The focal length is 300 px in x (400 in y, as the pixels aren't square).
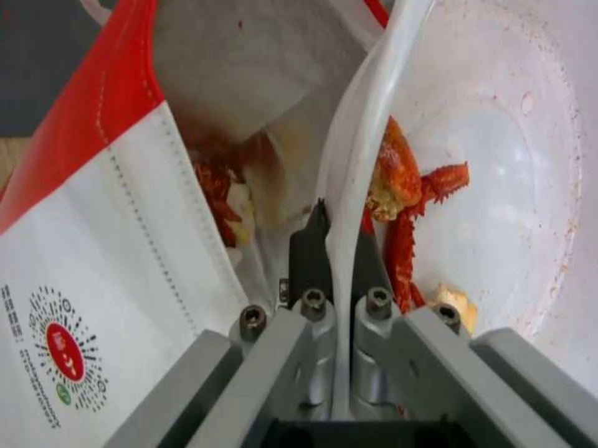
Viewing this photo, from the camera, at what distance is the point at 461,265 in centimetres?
20.1

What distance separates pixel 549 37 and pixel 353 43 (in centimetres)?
12.3

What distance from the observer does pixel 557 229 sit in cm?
19.3

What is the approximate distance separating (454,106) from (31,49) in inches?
16.14

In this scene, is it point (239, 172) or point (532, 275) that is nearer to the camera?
point (532, 275)

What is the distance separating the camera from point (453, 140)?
179 millimetres

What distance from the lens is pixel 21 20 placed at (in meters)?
0.32

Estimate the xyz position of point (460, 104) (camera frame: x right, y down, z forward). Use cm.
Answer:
(9.3, -5.1, 17.4)

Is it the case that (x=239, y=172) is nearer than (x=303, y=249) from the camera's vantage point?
No

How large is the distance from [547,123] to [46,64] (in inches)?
17.93

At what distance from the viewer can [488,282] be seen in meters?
0.20

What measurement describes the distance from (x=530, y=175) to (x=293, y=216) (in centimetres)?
25.5

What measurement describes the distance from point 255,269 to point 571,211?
0.33m

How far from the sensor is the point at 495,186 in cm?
18.8

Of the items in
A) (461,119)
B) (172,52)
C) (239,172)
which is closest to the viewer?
(461,119)

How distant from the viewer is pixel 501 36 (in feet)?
0.54

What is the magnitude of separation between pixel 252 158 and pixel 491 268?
280 millimetres

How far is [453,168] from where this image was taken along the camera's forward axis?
0.18m

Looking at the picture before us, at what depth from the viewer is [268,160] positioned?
380 millimetres

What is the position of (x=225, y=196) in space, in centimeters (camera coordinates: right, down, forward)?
(-9.4, -2.4, 38.7)

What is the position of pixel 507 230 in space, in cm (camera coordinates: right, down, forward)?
(13.4, 0.4, 19.4)

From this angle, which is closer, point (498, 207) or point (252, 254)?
point (498, 207)

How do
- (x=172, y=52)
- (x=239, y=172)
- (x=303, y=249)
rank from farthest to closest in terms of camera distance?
1. (x=239, y=172)
2. (x=172, y=52)
3. (x=303, y=249)
